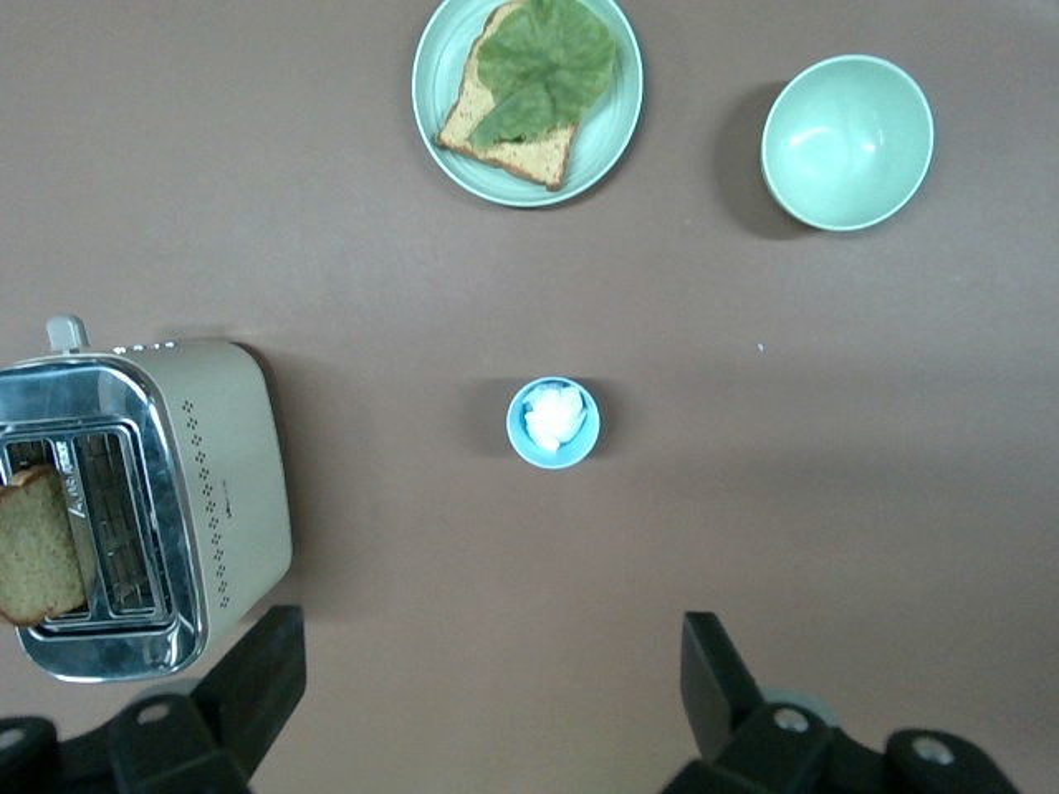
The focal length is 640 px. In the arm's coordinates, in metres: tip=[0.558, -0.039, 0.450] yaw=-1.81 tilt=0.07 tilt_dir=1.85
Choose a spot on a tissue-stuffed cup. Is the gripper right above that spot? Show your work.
Tissue-stuffed cup: pixel (553, 417)
Where the gripper would land: (551, 415)
Error right in the image ≈ 0.002 m
Error up in the image ≈ -0.003 m
Image right, in the arm's axes = (cos(yaw), sin(yaw)) = (cos(-1.81), sin(-1.81)) = (-0.237, -0.972)
Image up, in the arm's axes = (-sin(yaw), cos(yaw)) = (0.972, -0.237)
Move = error right · image right + error up · image up = 0.002 · (-0.237, -0.972) + (-0.003) · (0.972, -0.237) = (-0.003, -0.001) m
Goal = tip + move = (0.558, -0.039) + (-0.003, -0.001) = (0.555, -0.040) m
Length of the move = √((-0.003)² + (-0.001)²) = 0.003 m
Lined up (within 0.02 m)? 0.003 < 0.02, so yes
